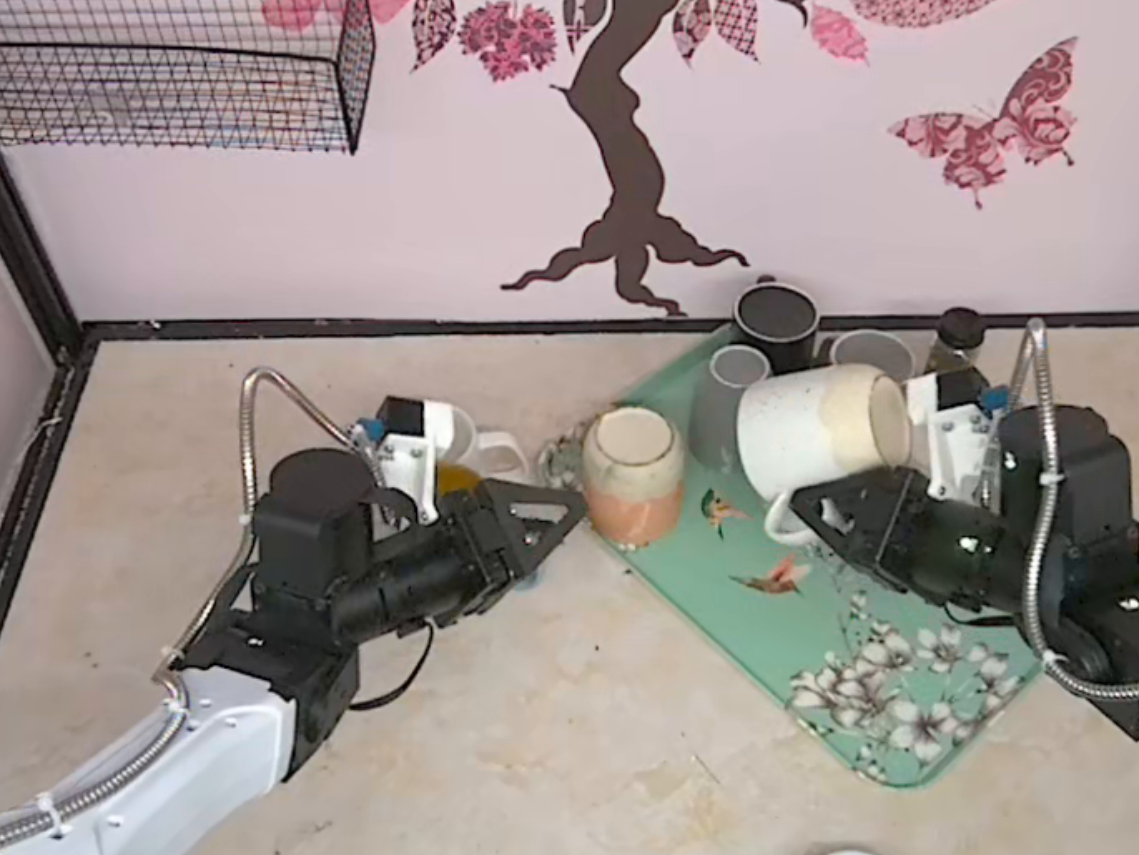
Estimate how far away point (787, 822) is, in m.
0.909
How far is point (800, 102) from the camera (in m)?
1.091
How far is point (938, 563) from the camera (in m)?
0.724
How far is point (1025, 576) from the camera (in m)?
0.645
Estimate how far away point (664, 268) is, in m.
1.226
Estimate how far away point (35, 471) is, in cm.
117.9
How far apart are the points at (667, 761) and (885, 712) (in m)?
0.179
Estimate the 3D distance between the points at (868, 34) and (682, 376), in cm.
35.6
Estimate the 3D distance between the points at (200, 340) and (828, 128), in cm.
65.6
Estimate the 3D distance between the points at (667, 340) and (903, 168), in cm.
28.0
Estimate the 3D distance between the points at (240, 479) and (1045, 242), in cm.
89.2
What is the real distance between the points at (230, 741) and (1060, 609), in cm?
43.7
